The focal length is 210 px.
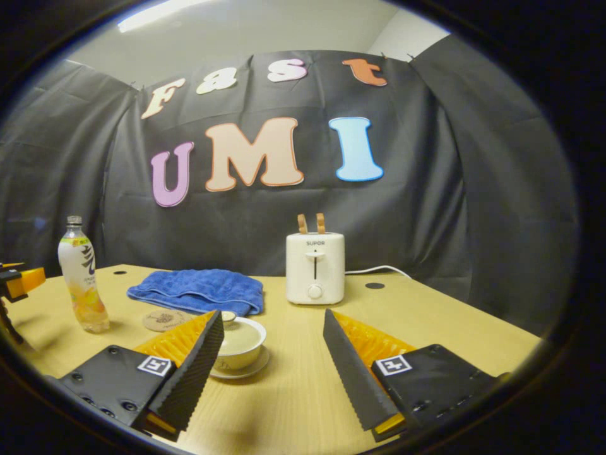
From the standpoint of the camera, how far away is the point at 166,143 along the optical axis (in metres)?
0.760

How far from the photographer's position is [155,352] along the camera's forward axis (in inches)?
2.51

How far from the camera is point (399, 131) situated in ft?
2.241

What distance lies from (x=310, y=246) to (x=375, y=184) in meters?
0.434

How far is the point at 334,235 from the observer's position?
425mm

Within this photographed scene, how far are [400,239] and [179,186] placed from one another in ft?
3.051

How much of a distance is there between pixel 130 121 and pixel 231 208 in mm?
1042

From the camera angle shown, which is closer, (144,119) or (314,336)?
(314,336)

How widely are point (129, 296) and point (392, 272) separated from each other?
83.8cm

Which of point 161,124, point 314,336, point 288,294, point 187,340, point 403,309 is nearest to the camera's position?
point 187,340

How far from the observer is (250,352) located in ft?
0.541

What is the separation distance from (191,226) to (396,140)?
0.932 m

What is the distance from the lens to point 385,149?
0.690 meters

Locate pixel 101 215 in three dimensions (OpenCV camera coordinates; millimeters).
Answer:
(-1018, -83, 652)

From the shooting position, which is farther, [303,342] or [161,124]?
[161,124]

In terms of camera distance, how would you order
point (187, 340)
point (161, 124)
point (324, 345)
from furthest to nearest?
1. point (161, 124)
2. point (324, 345)
3. point (187, 340)

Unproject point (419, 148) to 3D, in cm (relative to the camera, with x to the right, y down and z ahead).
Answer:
(47.5, -35.1, 65.9)

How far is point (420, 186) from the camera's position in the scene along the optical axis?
2.191ft

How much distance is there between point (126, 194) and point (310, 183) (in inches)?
35.78

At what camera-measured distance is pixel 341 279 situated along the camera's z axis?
0.424m

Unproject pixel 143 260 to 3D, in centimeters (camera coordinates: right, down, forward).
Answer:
(-75.9, 17.7, 74.2)

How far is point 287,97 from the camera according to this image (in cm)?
72.4

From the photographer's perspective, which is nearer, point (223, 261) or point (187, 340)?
point (187, 340)
